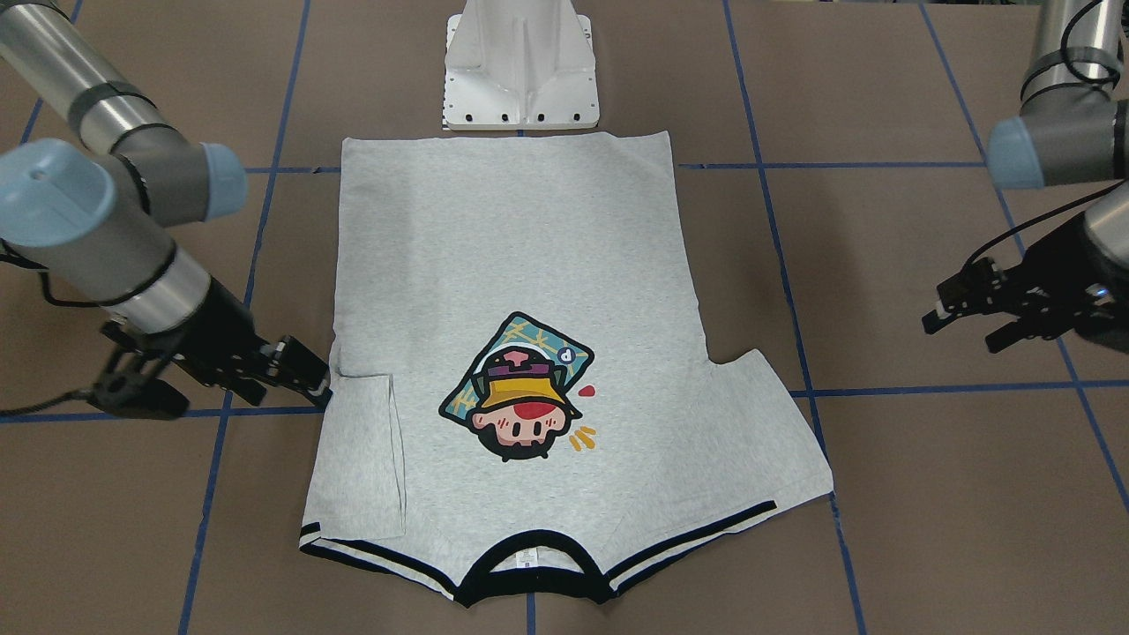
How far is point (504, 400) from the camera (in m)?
0.83
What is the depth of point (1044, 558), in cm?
78.1
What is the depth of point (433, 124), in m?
1.03
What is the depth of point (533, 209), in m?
0.96
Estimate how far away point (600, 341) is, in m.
0.87
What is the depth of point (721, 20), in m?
1.17
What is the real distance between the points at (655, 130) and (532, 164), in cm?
22.9
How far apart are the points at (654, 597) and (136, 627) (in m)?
0.60
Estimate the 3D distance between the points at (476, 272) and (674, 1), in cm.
70.2
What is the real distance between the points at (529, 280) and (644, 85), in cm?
44.4
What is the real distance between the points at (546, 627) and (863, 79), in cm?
106.7
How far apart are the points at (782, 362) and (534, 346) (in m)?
0.36
